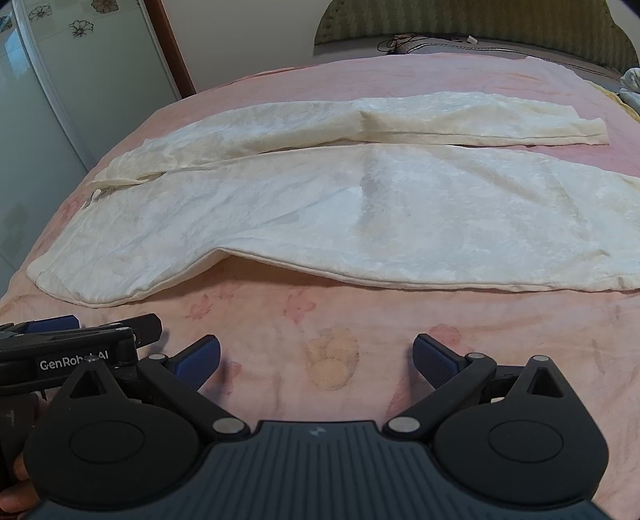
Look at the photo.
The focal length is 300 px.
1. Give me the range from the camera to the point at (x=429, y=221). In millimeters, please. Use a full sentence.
The z-distance from the camera to the point at (x=429, y=221) is 232 mm.
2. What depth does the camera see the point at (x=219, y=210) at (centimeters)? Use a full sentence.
Seen from the camera, the point at (x=219, y=210) lies at a depth of 28.7 cm.
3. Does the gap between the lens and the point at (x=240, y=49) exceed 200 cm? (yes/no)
no
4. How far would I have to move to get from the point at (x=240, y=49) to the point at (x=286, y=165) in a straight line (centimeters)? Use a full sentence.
The vector from the point at (x=240, y=49) to the point at (x=286, y=165) has a length of 140.3 cm.
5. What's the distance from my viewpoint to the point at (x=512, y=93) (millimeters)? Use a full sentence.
The camera is separated from the point at (x=512, y=93) by 398 mm.
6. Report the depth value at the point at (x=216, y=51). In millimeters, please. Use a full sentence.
The range from the camera to the point at (x=216, y=51) is 1201 mm.
